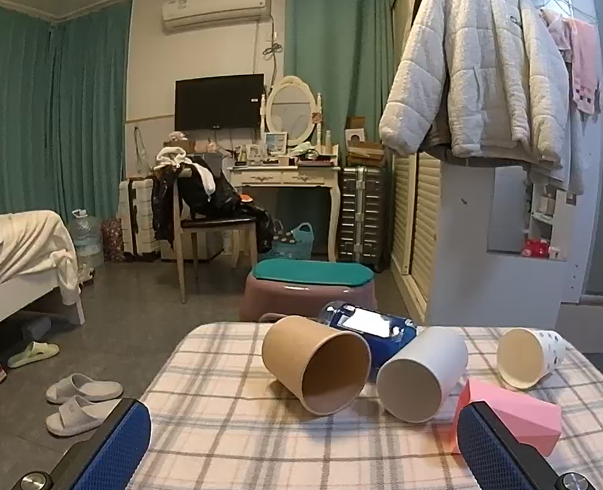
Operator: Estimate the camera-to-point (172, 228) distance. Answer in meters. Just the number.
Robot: 1.92
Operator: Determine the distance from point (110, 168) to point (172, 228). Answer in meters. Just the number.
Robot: 1.74
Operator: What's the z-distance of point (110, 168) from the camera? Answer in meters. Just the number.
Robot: 3.12
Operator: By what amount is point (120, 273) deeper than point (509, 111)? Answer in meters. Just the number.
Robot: 1.46
